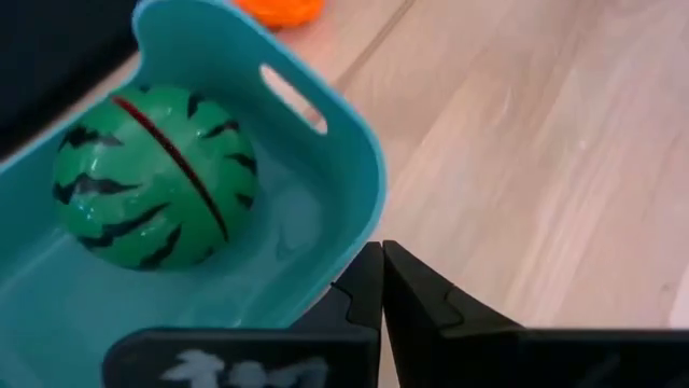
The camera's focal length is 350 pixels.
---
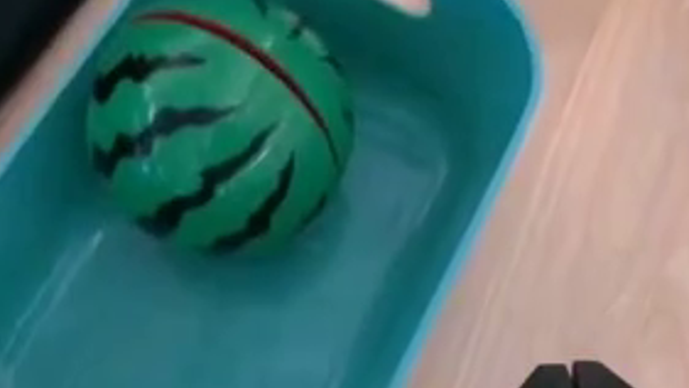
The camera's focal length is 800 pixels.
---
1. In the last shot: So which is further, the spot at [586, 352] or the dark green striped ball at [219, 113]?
spot at [586, 352]
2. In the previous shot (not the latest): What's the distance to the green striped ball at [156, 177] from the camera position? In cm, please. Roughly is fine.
10
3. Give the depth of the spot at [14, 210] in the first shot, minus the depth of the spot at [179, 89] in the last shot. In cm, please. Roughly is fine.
-5
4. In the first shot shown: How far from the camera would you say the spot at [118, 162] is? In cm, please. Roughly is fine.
10
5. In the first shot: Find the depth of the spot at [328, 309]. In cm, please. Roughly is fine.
6
